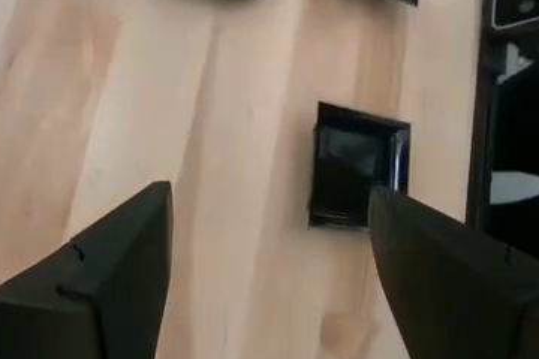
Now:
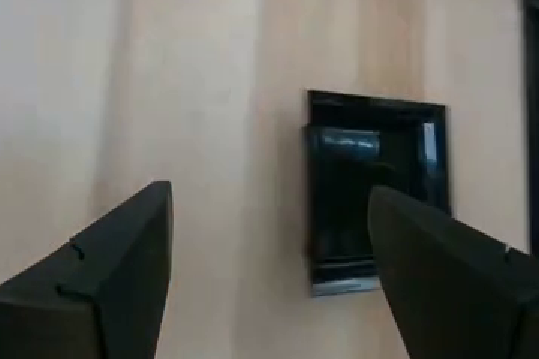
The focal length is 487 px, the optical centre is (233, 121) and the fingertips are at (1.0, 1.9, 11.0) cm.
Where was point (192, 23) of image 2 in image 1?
[252, 54]
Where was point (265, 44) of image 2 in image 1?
[296, 70]
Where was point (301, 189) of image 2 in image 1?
[308, 166]
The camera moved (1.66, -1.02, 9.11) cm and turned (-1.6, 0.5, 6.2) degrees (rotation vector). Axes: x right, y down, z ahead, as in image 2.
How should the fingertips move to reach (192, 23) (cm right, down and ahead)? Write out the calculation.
Same point in image 1: (252, 54)
Lens distortion: small
Corrected for the turn = (252, 54) rotated by (1.6, -0.5, -6.2) degrees = (240, 39)
Shift in x = 240 - 192 = 48 px
Pixels from centre = 240 - 233 = 7 px
Depth = (focal length × move right - pixels from centre × move ahead) / shift = (487 × 1.66 - 7 × 9.11) / 48 = (808.42 - 63.77) / 48 = 744.65 / 48 = 15.5 cm
Right of the camera = (x - centre x) × depth / focal length = (192 - 233) × 15.5 / 487 = -1.3 cm
Down from the camera = (y - centre y) × depth / focal length = (23 - 121) × 15.5 / 487 = -3.1 cm
From the fingertips = (right, down, depth) - fingertips = (-1.3, -3.1, 15.5) - (1.0, 1.9, 11.0) = (-2.3, -5.0, 4.5) cm
Would the fingertips close on that exact spot? no
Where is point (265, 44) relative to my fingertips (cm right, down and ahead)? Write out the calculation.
Same point in image 1: (296, 70)
Lens distortion: small, but the shift is too small to rely on once the turn is undone
Depth ≈ 16.5 cm
Right of the camera = (x - centre x) × depth / focal length = (265 - 233) × 16.5 / 487 = 1.1 cm
Down from the camera = (y - centre y) × depth / focal length = (44 - 121) × 16.5 / 487 = -2.6 cm
From the fingertips = (right, down, depth) - fingertips = (1.1, -2.6, 16.5) - (1.0, 1.9, 11.0) = (0.1, -4.5, 5.5) cm
Would the fingertips close on that exact spot? no
